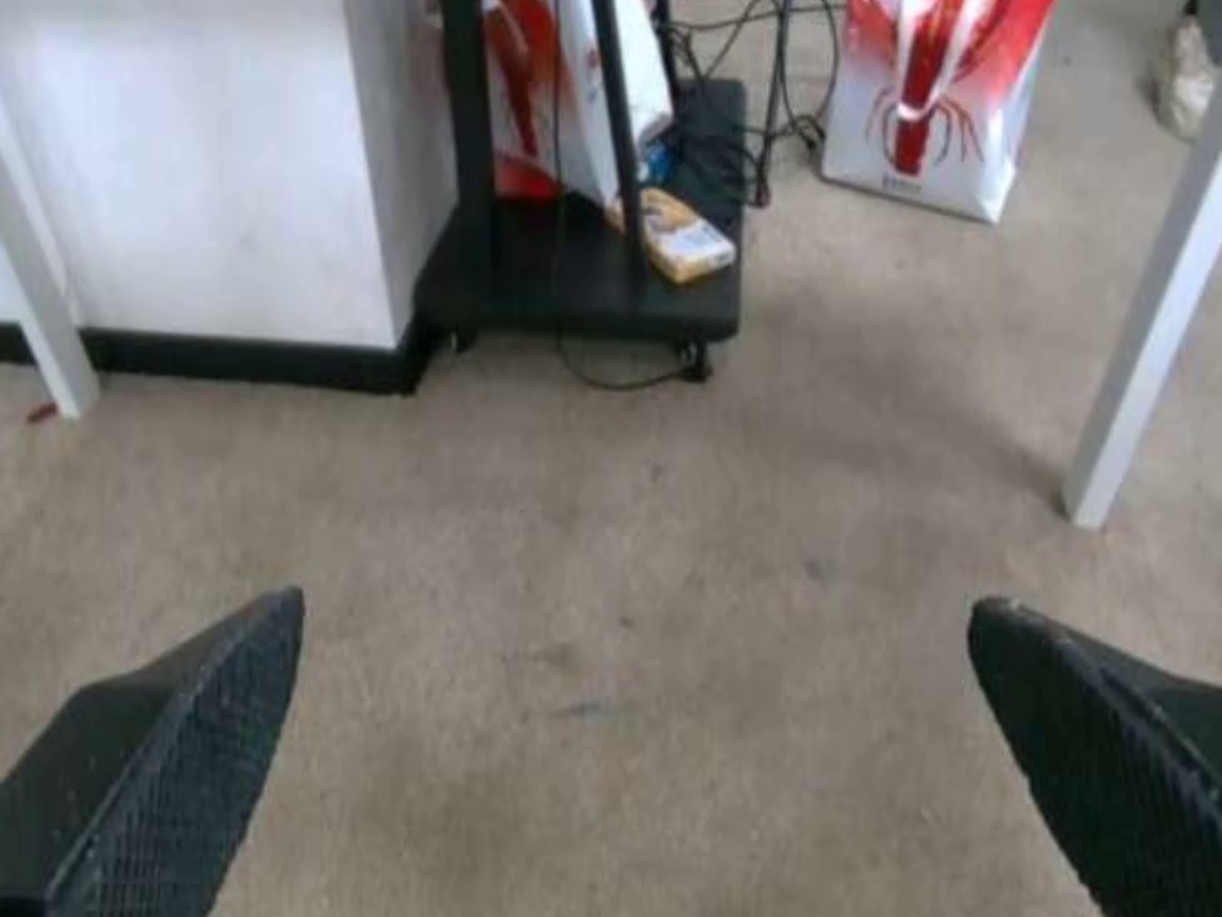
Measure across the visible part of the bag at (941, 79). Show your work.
True span ≈ 27.3 cm
Edges: (843, 57), (1029, 99)
Span in the image = √((1029 − 843)² + (99 − 57)²) = 191 px
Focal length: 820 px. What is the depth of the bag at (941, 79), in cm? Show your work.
Depth = focal length × true span ÷ span in the image = 820 × 27.3 ÷ 191 = 117.2 cm
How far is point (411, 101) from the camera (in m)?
0.987
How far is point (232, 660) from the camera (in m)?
0.094
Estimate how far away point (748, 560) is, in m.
0.833
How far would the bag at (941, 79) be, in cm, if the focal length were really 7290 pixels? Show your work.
Depth = focal length × true span ÷ span in the image = 7290 × 27.3 ÷ 191 = 1042.0 cm
